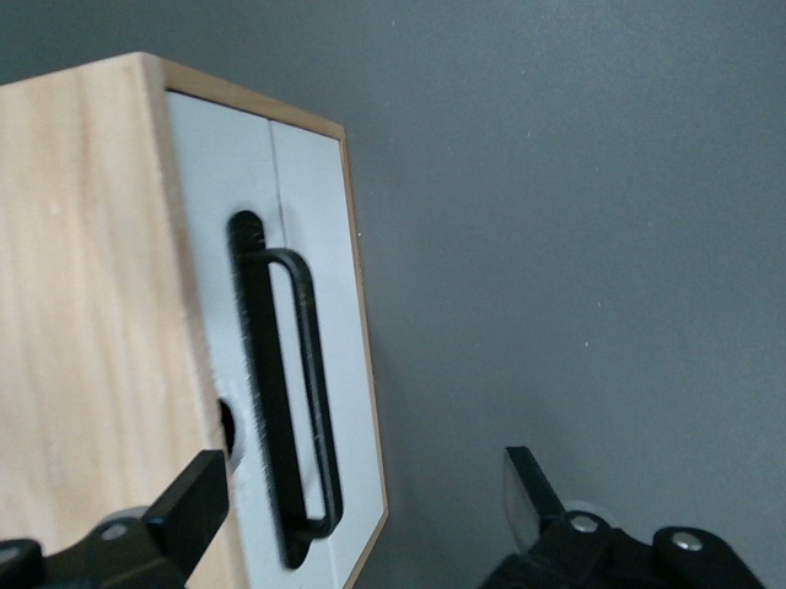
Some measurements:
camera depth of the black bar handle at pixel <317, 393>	25.2 centimeters.
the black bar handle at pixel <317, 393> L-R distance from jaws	Left 3.2 centimeters.
